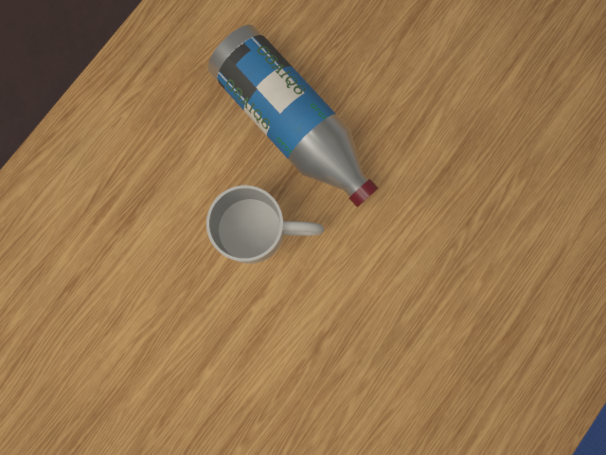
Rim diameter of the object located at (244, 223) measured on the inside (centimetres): 6.7
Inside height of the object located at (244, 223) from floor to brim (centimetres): 6.4
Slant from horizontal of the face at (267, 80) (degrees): 4
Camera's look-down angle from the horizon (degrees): 84
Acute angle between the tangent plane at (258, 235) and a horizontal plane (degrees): 0
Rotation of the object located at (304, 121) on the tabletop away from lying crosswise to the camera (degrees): 48
